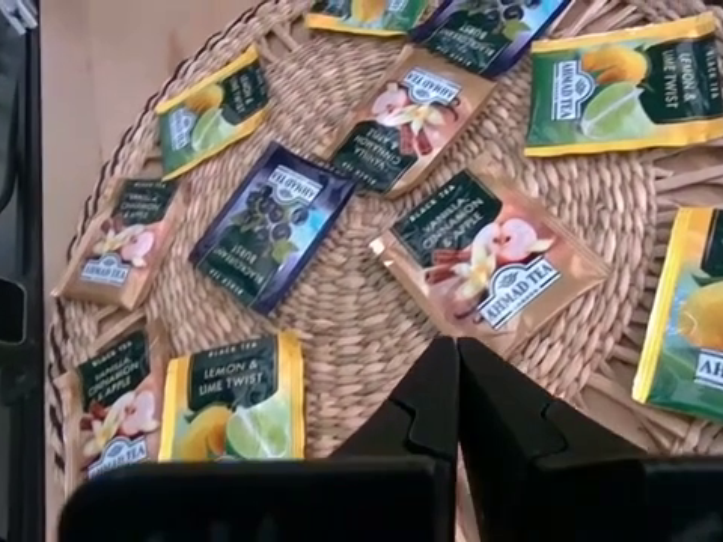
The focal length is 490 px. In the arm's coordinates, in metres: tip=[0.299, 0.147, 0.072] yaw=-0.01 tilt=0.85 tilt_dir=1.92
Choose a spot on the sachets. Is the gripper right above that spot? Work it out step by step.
Sachets: pixel (482, 258)
Where the gripper would land: (517, 403)
Error right in the picture ≈ -0.009 m
Error up in the picture ≈ 0.055 m
Picture right, in the arm's axes = (cos(yaw), sin(yaw)) = (cos(-0.01), sin(-0.01)) = (1.000, -0.010)
Picture up, in the arm's axes = (-sin(yaw), cos(yaw)) = (0.010, 1.000)
Move = error right * picture right + error up * picture up = -0.009 * (1.000, -0.010) + 0.055 * (0.010, 1.000) = (-0.008, 0.055) m
New position = tip + move = (0.299, 0.147) + (-0.008, 0.055) = (0.291, 0.202) m
Length of the move = sqrt((-0.008)^2 + 0.055^2) = 0.056 m
Lined up (within 0.02 m)? 0.056 >= 0.02, so no
